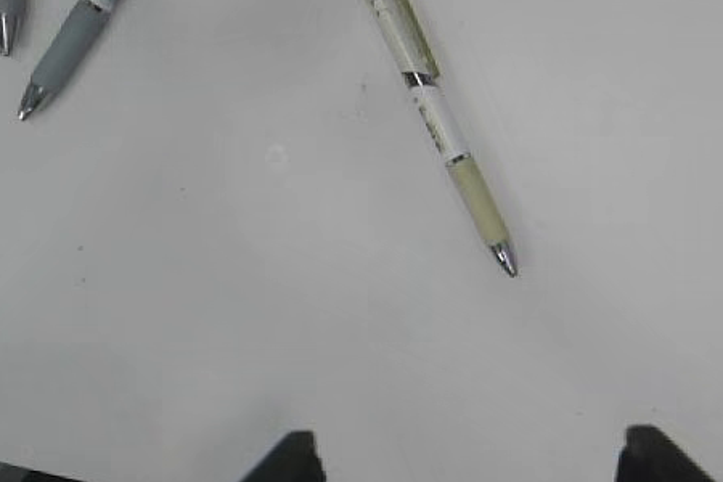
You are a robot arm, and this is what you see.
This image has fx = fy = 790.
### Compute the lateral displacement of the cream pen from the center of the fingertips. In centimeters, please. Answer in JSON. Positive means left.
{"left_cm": 0.8}

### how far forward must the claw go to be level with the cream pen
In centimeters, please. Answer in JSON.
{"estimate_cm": 22.8}

